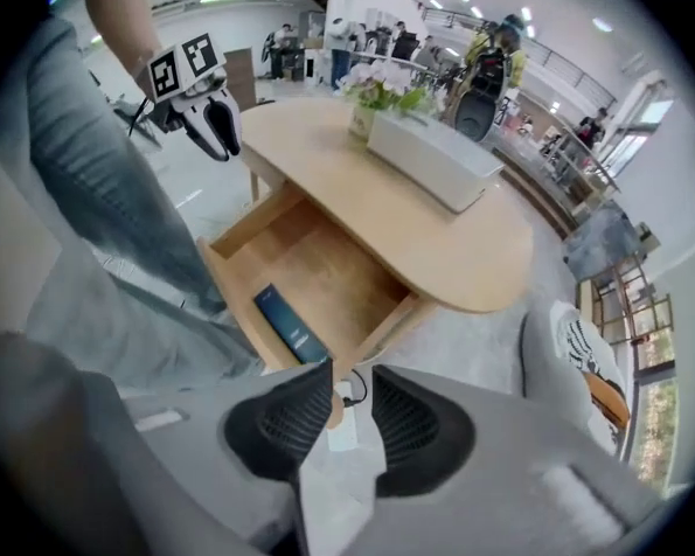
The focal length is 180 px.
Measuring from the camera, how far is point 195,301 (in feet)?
1.478

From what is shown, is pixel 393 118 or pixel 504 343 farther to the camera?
pixel 504 343

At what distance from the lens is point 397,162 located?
1.054 feet

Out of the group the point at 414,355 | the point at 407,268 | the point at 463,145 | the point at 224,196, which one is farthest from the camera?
the point at 224,196

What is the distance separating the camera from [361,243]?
9.66 inches

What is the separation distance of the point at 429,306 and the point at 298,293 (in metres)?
0.265

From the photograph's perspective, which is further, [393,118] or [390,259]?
[393,118]

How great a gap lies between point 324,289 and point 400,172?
11.33 inches

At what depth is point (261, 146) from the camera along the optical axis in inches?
12.98

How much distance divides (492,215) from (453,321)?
0.525m

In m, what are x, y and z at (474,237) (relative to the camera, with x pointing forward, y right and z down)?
(0.271, 0.228, -0.072)

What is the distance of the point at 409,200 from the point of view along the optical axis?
0.949 ft

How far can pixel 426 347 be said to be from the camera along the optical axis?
637mm

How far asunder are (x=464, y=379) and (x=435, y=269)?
659 millimetres

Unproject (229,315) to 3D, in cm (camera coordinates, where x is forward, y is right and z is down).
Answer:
(59.3, -44.8, 14.5)

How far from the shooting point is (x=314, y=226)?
0.382m

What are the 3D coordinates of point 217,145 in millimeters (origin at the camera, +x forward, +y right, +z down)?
(198, -202, -205)

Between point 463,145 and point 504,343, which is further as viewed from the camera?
point 504,343

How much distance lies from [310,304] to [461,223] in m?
0.318

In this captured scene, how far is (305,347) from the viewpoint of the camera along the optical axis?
0.277 meters

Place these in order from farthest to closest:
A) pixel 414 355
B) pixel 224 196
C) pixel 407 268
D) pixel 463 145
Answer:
1. pixel 224 196
2. pixel 414 355
3. pixel 463 145
4. pixel 407 268

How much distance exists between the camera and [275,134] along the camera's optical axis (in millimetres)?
360

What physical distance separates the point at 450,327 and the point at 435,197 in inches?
23.30
